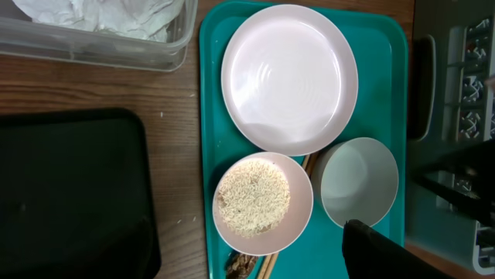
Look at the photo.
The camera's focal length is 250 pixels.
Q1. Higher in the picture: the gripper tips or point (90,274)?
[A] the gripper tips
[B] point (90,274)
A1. [A]

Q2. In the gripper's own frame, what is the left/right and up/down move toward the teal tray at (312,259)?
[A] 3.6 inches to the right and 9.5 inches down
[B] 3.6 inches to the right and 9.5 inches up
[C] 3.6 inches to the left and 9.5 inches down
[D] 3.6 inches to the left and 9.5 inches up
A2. [A]

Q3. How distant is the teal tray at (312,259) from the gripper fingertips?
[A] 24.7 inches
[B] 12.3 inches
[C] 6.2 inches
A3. [B]

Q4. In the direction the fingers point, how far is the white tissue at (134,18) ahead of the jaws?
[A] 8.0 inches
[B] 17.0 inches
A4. [A]

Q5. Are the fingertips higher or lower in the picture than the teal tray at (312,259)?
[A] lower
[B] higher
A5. [B]

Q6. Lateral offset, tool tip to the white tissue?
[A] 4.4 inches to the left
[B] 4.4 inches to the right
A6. [A]

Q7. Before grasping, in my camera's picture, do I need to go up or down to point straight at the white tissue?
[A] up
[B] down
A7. [A]

